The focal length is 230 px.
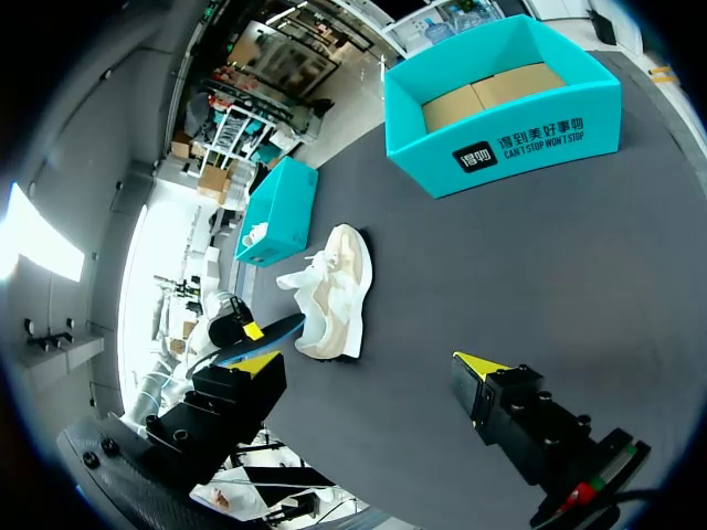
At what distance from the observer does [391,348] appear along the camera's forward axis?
1.310ft

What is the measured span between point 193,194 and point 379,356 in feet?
17.487

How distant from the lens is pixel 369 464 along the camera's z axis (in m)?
0.361

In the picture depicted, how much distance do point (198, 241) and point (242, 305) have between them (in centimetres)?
472.1

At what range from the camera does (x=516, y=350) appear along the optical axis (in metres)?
0.254

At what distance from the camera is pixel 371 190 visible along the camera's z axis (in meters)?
0.531

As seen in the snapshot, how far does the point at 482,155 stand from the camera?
0.270 metres

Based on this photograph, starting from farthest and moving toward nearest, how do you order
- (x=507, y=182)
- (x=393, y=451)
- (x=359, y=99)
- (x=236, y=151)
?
(x=236, y=151)
(x=359, y=99)
(x=393, y=451)
(x=507, y=182)

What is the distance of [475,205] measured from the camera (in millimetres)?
340

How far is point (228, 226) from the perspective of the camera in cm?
312.1

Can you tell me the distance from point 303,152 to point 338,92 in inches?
49.35

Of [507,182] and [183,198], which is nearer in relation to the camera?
[507,182]

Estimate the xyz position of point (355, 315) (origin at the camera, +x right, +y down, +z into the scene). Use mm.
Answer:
(-26, 83, 439)

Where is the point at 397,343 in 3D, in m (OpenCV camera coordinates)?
(0.050, 0.127, 0.395)

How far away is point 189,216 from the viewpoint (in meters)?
3.700

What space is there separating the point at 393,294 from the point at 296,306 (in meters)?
0.361

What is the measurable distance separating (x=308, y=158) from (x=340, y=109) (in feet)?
2.767

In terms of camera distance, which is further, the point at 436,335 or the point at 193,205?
the point at 193,205

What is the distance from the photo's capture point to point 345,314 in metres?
0.426

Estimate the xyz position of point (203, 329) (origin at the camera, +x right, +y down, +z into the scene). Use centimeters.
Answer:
(-40.1, 14.0, 44.9)

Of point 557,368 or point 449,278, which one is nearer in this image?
point 557,368

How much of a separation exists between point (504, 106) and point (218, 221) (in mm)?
4194

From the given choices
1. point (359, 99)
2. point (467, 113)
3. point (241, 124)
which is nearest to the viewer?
point (467, 113)
